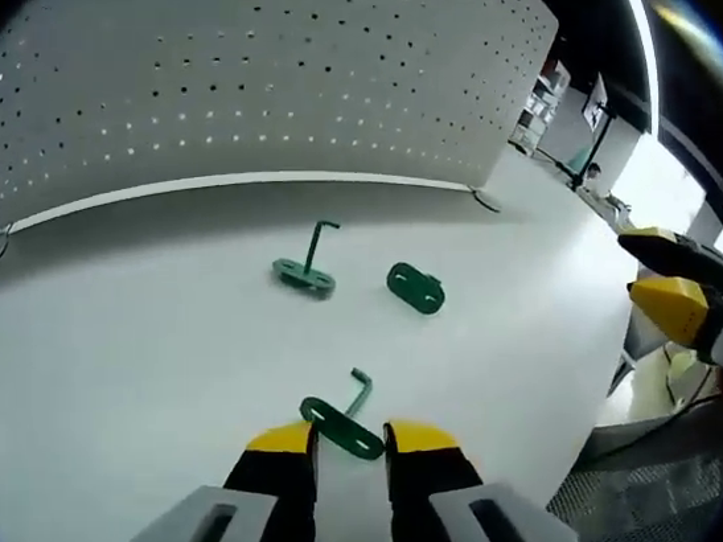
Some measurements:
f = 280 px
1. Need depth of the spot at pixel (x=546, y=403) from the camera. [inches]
6.7 in
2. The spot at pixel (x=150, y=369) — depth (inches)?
4.4 in
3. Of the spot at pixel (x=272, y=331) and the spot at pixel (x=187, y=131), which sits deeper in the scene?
the spot at pixel (x=187, y=131)
